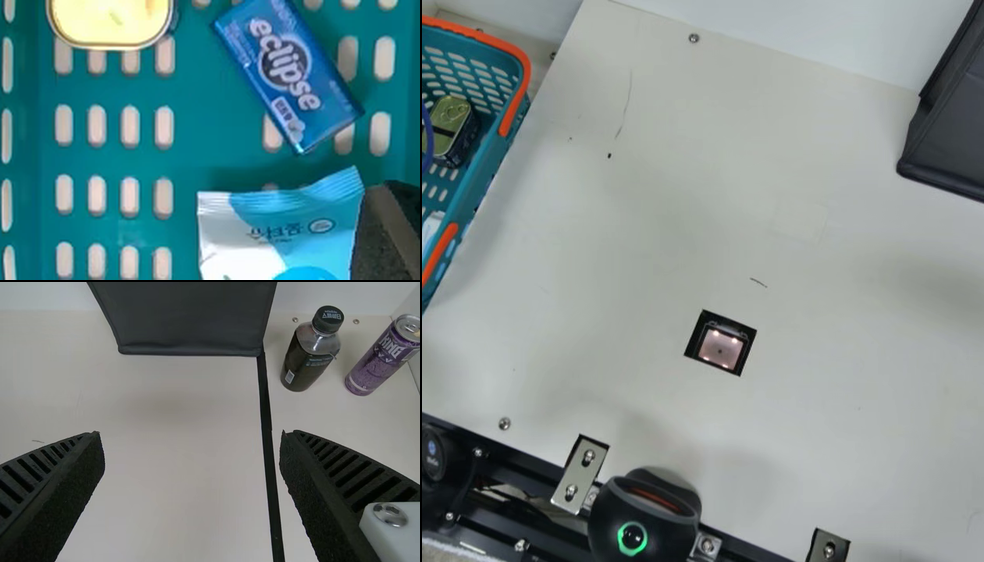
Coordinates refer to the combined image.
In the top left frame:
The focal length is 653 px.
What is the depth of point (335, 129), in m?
0.306
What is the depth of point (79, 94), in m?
0.342
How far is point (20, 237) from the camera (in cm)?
33.2
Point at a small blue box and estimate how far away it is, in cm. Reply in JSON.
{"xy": [290, 67], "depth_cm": 30.5}
